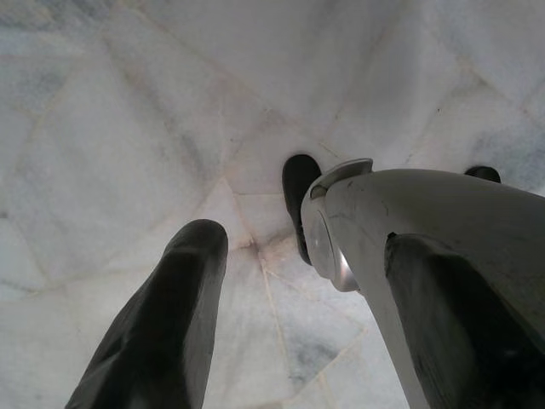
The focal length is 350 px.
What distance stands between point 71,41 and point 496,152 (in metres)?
0.759

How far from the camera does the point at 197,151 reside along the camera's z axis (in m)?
0.606

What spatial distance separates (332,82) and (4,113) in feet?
1.861

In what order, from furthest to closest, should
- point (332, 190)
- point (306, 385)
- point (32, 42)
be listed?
point (306, 385) → point (32, 42) → point (332, 190)

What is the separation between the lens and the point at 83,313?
65.1cm

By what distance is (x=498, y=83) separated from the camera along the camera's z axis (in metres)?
0.598

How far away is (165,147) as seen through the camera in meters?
0.605

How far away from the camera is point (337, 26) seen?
58.0 centimetres

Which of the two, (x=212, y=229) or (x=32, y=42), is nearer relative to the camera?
(x=212, y=229)

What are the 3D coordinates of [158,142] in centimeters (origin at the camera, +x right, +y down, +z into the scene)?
(-20.3, -10.7, 60.3)

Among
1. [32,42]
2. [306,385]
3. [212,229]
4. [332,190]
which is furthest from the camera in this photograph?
[306,385]

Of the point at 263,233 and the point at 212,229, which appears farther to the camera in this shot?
the point at 263,233

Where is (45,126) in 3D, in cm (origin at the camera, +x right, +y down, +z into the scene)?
(-39.9, -13.5, 59.7)

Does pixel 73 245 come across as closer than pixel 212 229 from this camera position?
No

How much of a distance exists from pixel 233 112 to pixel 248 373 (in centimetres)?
49.3

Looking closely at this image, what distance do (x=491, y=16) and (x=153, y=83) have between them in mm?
584

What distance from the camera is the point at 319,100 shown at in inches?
23.48

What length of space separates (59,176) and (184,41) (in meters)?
0.324

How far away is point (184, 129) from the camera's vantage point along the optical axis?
60.0 cm

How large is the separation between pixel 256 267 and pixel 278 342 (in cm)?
15.6

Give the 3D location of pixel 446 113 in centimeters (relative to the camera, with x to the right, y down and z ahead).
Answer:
(30.0, -15.8, 60.3)

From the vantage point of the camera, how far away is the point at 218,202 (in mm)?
620

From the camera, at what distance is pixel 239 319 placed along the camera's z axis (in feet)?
2.143
